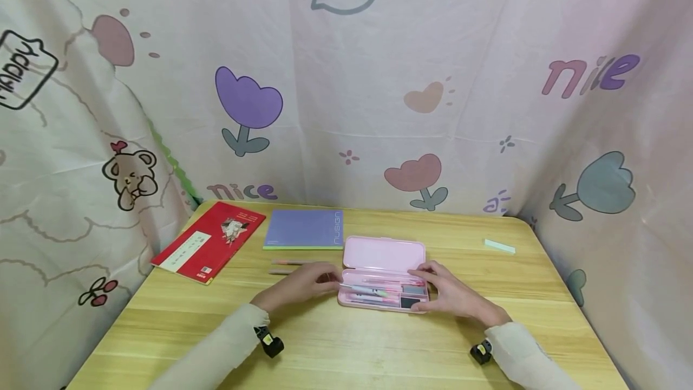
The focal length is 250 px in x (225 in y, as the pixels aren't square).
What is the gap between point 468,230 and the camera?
73.1 centimetres

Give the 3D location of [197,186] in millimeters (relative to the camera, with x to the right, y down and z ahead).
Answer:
(-449, -23, 724)

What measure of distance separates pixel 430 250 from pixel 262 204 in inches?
20.06

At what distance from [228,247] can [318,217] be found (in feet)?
0.816

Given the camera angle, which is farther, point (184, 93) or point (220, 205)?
point (220, 205)

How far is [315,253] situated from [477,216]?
0.513m

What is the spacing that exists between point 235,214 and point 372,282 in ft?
1.440

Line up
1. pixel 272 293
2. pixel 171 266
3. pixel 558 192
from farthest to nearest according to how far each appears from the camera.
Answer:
pixel 558 192, pixel 171 266, pixel 272 293

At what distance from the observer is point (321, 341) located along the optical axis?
50.1cm

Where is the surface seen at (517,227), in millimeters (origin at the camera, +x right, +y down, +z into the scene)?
(487, 112, 744)

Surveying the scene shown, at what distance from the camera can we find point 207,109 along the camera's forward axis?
549mm

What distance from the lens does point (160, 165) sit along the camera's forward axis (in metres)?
0.580

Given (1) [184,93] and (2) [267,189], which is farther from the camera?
(2) [267,189]

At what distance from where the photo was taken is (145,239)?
1.881ft

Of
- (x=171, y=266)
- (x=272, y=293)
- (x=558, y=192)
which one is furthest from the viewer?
(x=558, y=192)

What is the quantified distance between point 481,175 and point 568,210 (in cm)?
22.6

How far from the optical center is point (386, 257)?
0.617m

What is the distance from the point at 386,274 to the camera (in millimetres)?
601

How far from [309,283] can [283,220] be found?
267 mm

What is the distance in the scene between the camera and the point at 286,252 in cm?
64.0

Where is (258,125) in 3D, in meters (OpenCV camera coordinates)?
(-0.216, -0.173, 0.571)

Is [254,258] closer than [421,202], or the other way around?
[254,258]

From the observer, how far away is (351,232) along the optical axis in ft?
2.318
